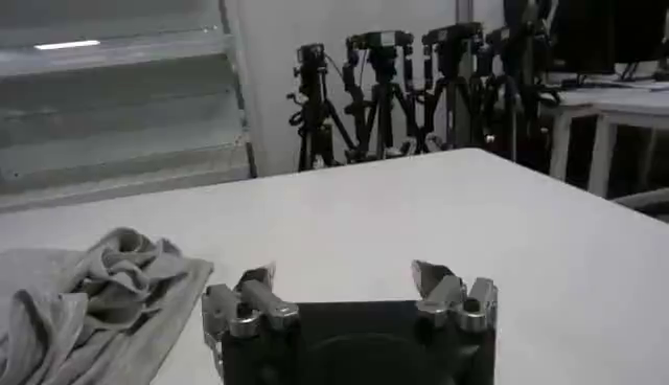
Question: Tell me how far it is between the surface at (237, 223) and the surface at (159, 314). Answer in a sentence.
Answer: They're about 0.20 meters apart.

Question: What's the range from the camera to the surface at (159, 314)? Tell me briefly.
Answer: Estimated at 0.32 meters.

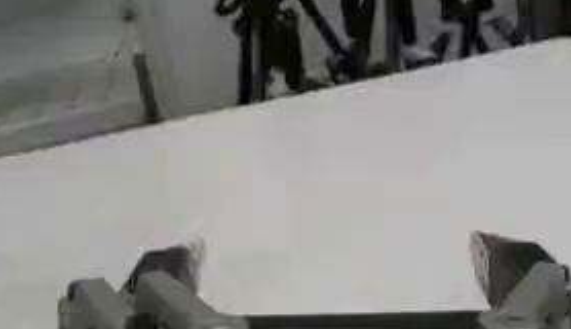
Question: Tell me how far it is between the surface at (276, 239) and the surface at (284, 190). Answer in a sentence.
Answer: They're about 0.08 meters apart.

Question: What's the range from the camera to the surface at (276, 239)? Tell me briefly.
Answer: Estimated at 0.44 meters.

